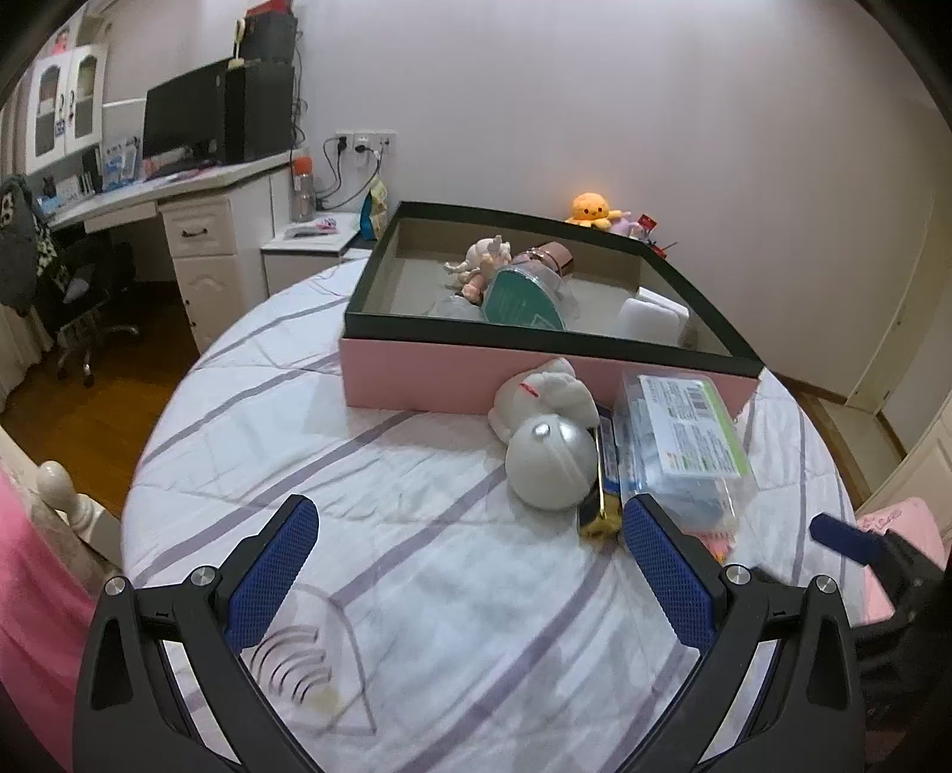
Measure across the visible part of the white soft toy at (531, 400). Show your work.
Physical span ≈ 4.9 cm
Opposite edges: (492, 408), (587, 390)
Apparent span = √((587 − 492)² + (408 − 390)²) = 97 px
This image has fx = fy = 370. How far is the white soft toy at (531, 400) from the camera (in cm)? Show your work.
Distance = focal length × physical span / apparent span = 370 × 4.9 / 97 = 18.7 cm
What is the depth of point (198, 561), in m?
0.115
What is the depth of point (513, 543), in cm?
15.2
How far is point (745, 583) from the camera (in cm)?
5.7
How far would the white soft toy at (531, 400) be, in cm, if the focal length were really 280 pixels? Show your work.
Distance = focal length × physical span / apparent span = 280 × 4.9 / 97 = 14.1 cm
